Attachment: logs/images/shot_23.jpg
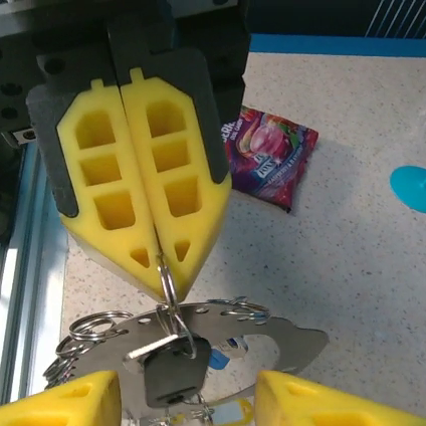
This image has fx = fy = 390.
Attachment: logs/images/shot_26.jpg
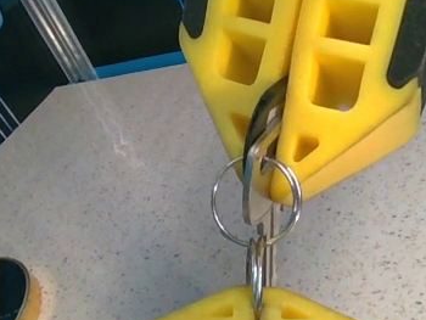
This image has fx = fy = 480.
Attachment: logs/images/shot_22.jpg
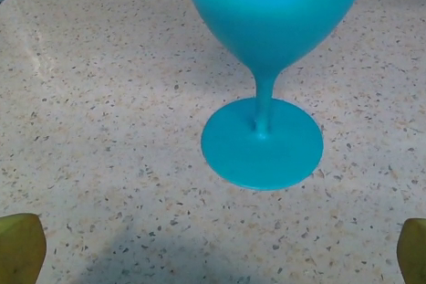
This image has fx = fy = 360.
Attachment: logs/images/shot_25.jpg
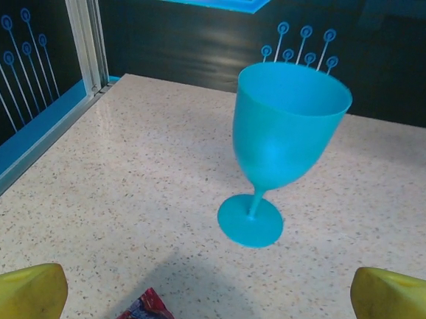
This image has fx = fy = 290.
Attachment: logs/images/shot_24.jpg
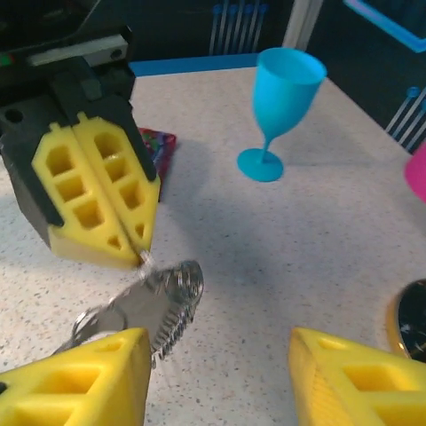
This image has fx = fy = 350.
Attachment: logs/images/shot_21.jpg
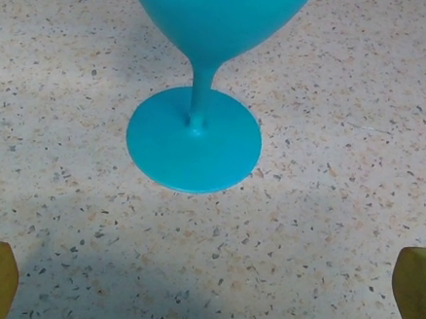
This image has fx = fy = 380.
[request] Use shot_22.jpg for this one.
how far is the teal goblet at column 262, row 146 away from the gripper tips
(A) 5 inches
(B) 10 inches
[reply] (A)
